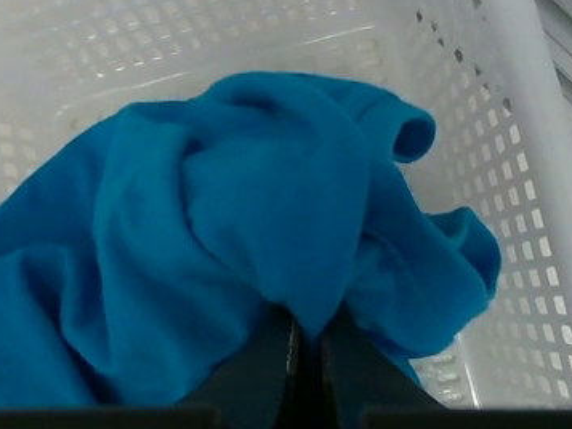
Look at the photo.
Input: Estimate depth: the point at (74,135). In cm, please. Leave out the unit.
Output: 33.3
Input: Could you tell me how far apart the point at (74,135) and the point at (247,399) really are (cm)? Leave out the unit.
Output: 28.0
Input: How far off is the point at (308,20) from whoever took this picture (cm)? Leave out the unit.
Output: 30.7
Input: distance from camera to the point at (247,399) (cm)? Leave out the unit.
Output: 8.2
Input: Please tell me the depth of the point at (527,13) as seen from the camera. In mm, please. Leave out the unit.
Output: 204
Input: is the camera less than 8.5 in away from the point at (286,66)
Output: no
